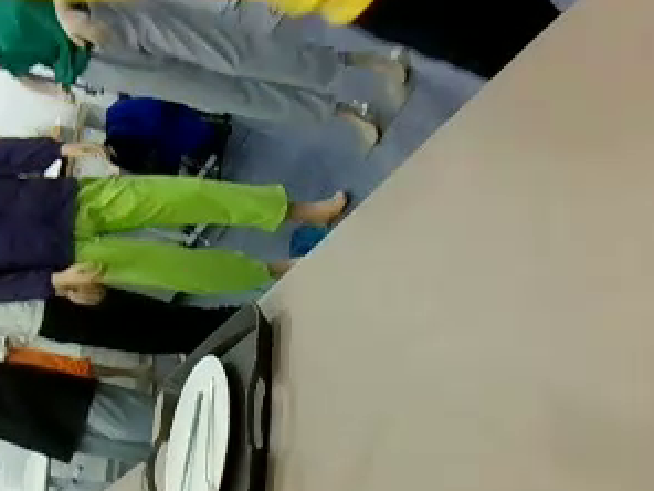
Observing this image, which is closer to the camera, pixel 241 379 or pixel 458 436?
pixel 458 436

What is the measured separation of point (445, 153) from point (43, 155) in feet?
7.417

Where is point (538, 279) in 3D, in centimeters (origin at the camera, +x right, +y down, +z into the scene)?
(14.6, 2.1, 54.5)

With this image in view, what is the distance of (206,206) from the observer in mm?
2794

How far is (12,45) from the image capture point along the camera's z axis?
239.8 centimetres

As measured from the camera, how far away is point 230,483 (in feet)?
3.109

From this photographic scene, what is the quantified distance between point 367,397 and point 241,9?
205.0 cm

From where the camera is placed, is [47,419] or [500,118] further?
[47,419]

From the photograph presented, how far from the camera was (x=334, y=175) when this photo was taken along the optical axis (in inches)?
121.74

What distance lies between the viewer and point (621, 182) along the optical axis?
0.491 metres

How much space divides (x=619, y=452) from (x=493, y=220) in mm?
226

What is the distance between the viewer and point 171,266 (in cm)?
280.9

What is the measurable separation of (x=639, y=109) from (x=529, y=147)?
0.114m

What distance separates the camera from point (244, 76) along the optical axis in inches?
100.95

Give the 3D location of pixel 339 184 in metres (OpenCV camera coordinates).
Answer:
(0.047, -0.232, 3.046)

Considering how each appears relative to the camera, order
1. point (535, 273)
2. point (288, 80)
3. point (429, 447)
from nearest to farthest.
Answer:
point (535, 273) < point (429, 447) < point (288, 80)

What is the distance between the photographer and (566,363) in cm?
49.4

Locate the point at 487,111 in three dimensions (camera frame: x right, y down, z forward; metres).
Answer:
(0.133, -0.113, 0.654)

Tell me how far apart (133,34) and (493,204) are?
1.967 m

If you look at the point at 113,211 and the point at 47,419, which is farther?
the point at 47,419

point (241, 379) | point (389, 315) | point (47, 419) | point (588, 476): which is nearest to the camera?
point (588, 476)

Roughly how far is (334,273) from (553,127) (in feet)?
1.092

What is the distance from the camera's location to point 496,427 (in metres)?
0.540
